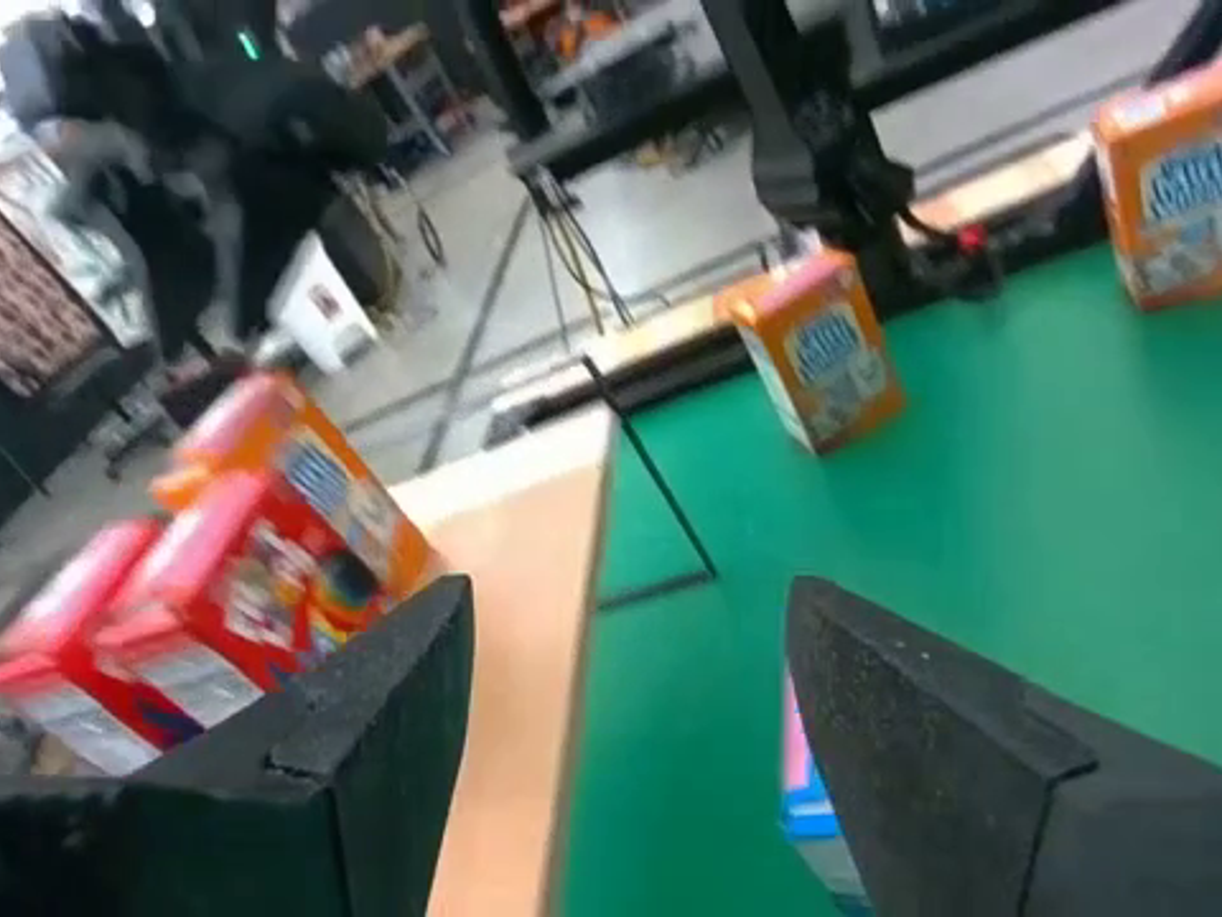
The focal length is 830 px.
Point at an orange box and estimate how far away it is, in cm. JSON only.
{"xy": [1187, 149], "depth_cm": 45.0}
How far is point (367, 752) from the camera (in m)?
0.065
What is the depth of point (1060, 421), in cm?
48.4
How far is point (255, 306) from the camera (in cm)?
35.1
